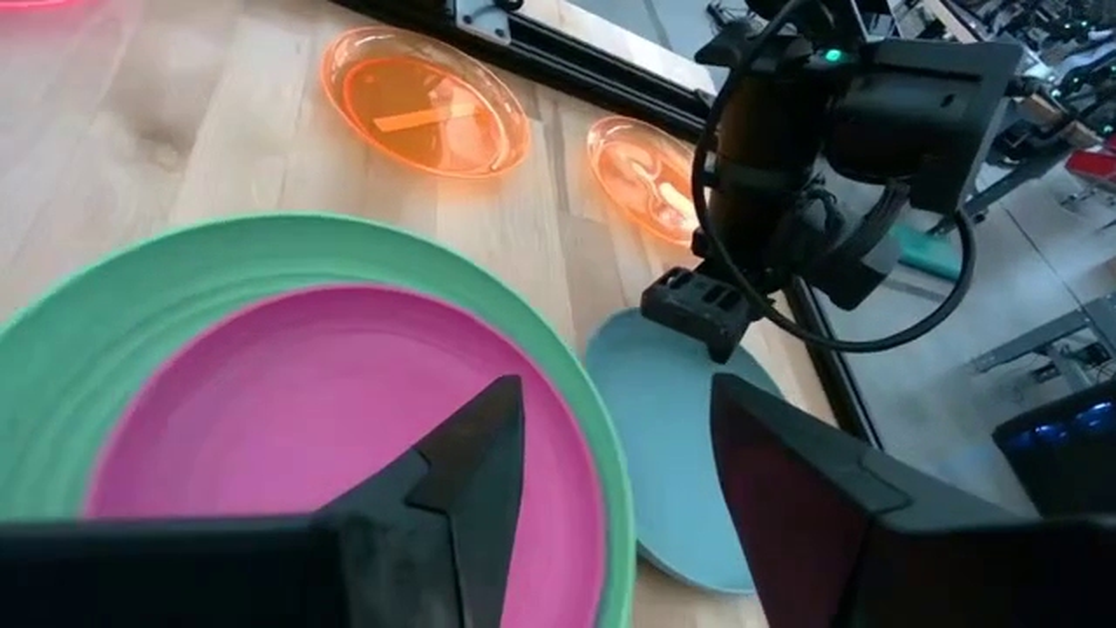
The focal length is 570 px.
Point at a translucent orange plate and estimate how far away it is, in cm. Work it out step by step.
Location: (415, 95)
Edge pixels: (325, 53), (526, 153)
Size in pixels = sqrt((526 - 325)^2 + (153 - 53)^2) = 225 px
Actual size ≈ 16.3 cm
Depth = focal length * actual size / size in pixels = 570 * 16.3 / 225 = 41.3 cm
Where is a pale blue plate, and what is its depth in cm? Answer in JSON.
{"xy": [653, 368], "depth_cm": 38.8}
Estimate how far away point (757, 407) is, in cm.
8.8
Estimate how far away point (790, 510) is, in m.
0.074
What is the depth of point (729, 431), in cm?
9.3
